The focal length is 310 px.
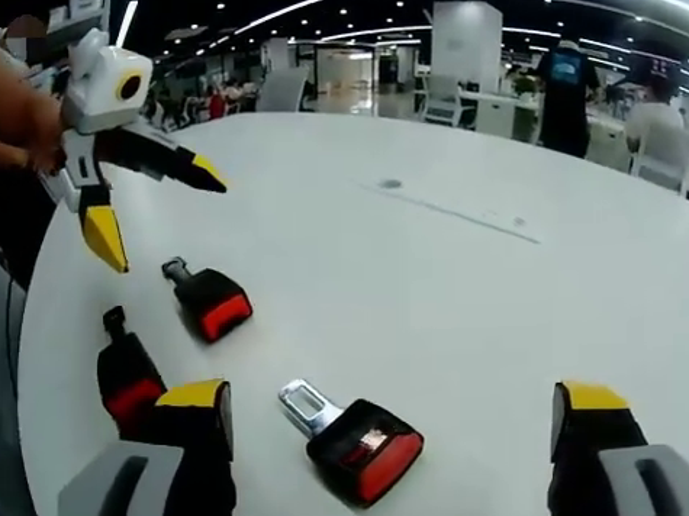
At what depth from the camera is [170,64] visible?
16.201 ft

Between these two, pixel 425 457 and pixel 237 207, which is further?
pixel 237 207

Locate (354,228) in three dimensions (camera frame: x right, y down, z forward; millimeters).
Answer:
(12, -37, 381)

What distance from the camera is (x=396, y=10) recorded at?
4.71 meters

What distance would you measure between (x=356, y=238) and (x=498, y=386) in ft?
0.76

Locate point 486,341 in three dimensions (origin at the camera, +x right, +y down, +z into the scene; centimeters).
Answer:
(10.9, 6.6, 21.3)

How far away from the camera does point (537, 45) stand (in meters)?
4.10

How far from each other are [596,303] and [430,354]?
18.4 cm

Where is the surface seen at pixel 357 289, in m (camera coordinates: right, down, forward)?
(0.012, 0.029, 0.282)

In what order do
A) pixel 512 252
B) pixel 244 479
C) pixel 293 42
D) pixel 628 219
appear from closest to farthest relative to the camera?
pixel 244 479
pixel 512 252
pixel 628 219
pixel 293 42

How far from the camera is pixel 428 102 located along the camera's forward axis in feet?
10.33

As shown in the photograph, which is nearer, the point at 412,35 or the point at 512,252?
the point at 512,252

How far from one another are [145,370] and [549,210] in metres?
0.53

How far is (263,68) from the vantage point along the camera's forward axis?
559.5 cm

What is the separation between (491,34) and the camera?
3.73m

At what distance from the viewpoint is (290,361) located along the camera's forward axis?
0.22 metres

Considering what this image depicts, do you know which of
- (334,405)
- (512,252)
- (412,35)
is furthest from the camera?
(412,35)

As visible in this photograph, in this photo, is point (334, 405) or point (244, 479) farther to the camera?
point (334, 405)

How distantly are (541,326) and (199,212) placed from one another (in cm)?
50.7

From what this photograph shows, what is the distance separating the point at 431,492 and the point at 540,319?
0.17m

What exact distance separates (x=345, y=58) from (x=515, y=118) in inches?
158.99

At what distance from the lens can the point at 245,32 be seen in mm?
5185

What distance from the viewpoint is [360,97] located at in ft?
17.16
